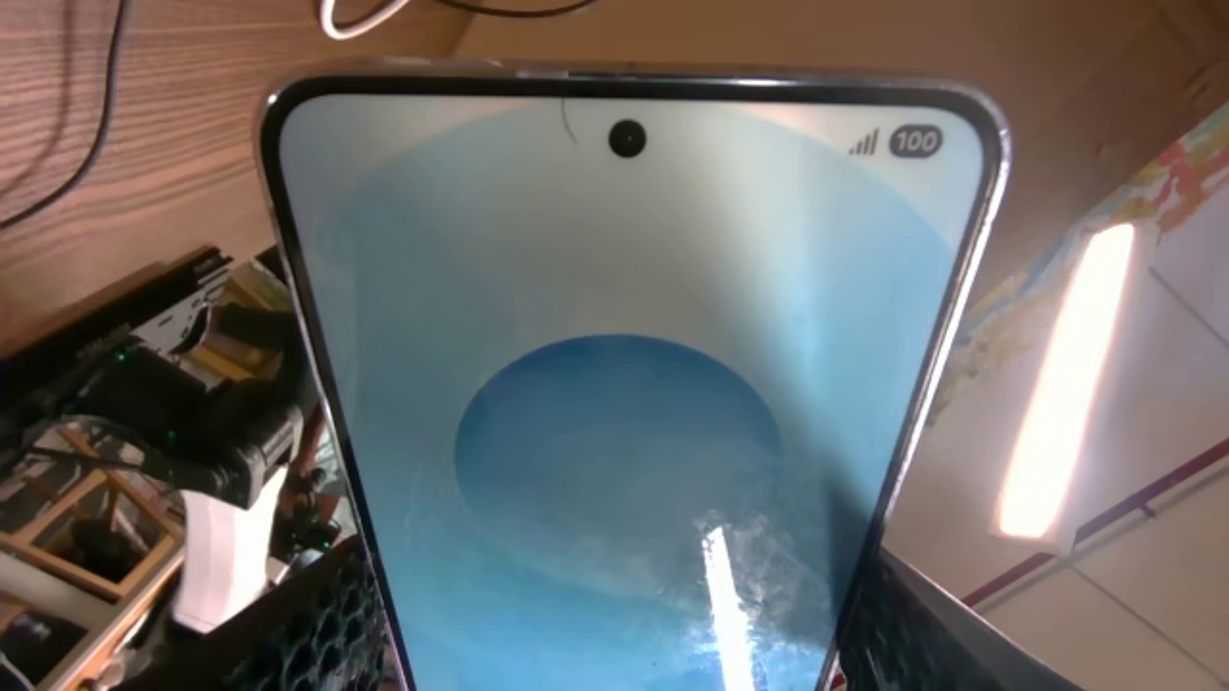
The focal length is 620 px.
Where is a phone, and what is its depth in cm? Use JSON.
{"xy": [628, 267], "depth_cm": 6.7}
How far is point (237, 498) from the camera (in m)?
0.448
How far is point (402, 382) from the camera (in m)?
0.073
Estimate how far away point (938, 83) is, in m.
0.055
